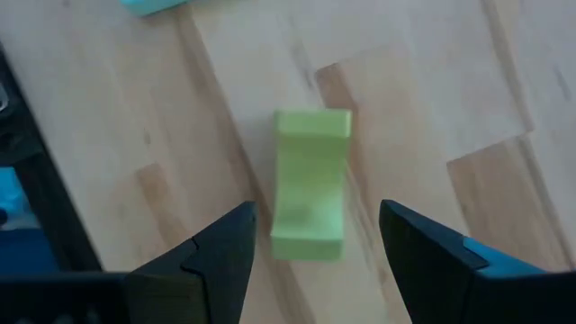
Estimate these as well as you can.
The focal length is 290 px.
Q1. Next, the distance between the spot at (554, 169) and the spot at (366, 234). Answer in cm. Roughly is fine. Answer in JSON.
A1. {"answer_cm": 10}

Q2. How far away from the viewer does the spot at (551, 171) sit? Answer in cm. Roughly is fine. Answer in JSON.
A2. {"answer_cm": 14}

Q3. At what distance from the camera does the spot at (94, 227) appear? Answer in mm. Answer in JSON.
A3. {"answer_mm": 154}

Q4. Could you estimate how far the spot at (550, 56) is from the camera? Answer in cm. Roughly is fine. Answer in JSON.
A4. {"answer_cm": 13}

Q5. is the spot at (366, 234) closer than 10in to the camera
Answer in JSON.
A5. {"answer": true}

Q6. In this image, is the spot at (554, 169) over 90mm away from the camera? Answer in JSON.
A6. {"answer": true}

